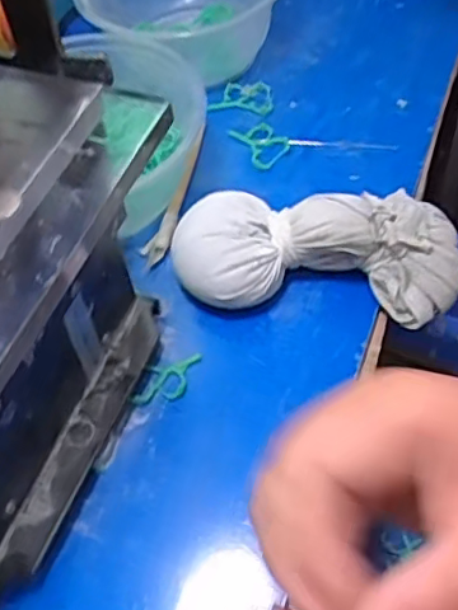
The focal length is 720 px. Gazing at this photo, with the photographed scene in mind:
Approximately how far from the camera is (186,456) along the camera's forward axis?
1.058 ft

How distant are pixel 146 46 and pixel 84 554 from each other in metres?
0.27

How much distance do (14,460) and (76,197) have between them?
0.13 metres

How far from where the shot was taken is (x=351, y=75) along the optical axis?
1.514 feet

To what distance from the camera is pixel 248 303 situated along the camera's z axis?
356mm

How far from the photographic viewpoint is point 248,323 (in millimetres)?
361

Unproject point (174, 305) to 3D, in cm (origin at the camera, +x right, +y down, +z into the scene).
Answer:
(-2.8, 0.0, 37.2)

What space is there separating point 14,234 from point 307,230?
0.17 meters

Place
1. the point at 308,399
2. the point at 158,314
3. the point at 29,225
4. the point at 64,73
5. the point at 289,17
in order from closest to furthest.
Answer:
the point at 29,225 → the point at 64,73 → the point at 308,399 → the point at 158,314 → the point at 289,17

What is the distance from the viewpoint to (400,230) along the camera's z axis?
341 mm

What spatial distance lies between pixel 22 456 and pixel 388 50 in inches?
13.76

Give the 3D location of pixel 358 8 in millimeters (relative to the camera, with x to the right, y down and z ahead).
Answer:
(91, -210, 503)

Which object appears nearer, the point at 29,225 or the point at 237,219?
the point at 29,225

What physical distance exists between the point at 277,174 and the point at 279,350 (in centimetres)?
11.8

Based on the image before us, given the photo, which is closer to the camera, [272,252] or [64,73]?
[64,73]

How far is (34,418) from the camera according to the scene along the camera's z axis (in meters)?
0.29

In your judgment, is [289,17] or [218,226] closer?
[218,226]

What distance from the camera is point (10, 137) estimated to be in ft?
0.75

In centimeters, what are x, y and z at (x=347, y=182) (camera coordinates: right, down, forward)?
(6.9, -7.1, 41.3)

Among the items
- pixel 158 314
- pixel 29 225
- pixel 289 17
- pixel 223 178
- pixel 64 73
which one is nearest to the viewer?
pixel 29 225

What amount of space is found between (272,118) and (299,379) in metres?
0.18

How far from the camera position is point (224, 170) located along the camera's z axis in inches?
16.69

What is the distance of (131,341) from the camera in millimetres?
343
